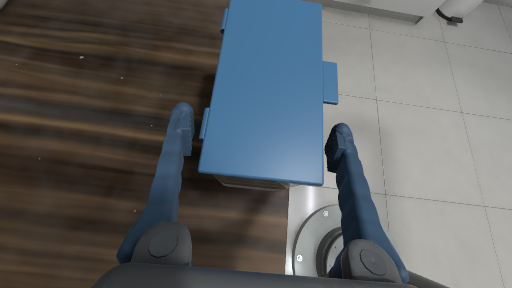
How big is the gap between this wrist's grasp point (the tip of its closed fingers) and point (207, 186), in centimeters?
12.6

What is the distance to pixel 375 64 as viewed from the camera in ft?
4.294

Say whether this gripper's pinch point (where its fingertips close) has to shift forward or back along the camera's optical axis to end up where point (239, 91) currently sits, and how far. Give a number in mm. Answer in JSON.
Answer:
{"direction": "back", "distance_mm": 33}

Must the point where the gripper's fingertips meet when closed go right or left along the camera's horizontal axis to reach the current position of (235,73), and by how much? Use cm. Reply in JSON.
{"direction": "left", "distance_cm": 2.2}

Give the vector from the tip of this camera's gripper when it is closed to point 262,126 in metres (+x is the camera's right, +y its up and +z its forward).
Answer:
(-0.001, -0.002, -0.040)

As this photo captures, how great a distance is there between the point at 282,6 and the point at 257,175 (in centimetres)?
15.7

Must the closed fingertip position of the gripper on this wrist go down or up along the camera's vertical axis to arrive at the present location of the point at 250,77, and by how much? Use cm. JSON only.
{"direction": "up", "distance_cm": 3.7}

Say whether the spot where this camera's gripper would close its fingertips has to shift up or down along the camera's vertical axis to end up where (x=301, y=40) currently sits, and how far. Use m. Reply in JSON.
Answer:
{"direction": "up", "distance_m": 0.075}

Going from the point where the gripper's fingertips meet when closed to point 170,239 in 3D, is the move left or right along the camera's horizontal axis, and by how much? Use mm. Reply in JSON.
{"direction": "left", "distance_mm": 36}

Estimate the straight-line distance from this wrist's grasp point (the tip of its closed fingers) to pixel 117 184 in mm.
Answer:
207

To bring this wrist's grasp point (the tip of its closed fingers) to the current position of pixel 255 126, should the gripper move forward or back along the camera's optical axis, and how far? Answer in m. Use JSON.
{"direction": "back", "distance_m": 0.040}

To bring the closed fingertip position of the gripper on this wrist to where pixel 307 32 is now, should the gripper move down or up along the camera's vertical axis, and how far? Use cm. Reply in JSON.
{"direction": "up", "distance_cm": 8.4}

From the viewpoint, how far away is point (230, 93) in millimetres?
142

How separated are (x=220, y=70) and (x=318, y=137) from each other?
3.60 inches

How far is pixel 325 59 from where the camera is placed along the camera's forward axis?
4.202ft

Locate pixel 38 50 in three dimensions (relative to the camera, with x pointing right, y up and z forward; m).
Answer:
(-0.332, 0.143, 0.285)

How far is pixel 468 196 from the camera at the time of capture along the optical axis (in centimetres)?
108.8

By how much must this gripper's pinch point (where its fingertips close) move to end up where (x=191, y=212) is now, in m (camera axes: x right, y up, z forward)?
(-0.089, -0.103, 0.064)

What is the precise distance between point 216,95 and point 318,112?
0.079 m

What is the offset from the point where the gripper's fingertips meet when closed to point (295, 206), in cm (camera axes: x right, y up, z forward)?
(20.2, -34.4, 80.6)
